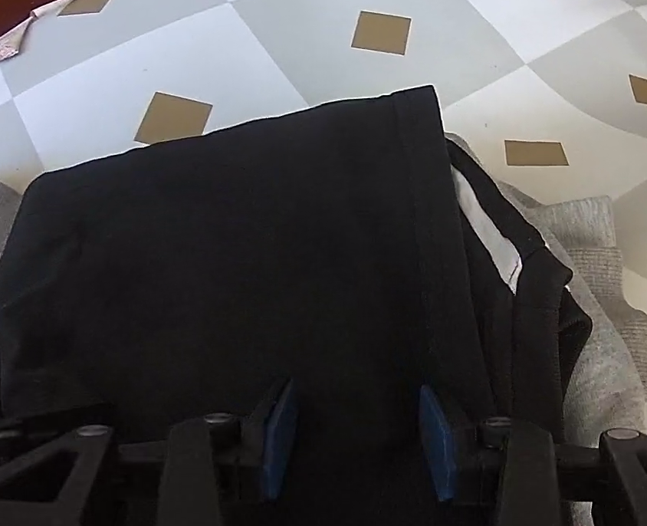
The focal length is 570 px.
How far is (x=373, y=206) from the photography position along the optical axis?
0.652 feet

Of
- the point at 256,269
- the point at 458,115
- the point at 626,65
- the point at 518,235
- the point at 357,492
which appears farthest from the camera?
the point at 626,65

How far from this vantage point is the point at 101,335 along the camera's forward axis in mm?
201

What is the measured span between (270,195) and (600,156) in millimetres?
271

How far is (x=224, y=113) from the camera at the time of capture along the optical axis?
15.70 inches

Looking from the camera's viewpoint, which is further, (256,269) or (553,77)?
(553,77)

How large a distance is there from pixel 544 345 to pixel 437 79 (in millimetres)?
333

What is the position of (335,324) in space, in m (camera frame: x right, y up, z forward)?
(0.004, -0.019, 0.176)

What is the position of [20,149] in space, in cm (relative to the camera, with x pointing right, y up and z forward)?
(-20.9, 7.7, 34.8)

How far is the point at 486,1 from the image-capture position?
471mm

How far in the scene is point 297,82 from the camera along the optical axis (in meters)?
0.423

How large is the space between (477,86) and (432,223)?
11.64 inches

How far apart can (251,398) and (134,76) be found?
1.014 ft

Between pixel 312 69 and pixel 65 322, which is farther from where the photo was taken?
pixel 312 69

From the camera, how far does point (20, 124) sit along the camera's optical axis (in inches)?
14.06

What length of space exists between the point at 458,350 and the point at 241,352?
0.068 m

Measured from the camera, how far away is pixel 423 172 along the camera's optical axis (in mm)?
205

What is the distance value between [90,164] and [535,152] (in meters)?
0.292

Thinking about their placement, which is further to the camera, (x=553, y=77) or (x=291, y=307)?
(x=553, y=77)

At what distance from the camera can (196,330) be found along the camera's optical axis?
0.631ft

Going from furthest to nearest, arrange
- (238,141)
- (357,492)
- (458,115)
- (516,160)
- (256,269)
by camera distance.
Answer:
(458,115) > (516,160) > (238,141) > (256,269) > (357,492)

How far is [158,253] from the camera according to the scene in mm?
220

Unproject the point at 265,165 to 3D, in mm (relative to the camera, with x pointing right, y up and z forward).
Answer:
(-23, 39, 227)
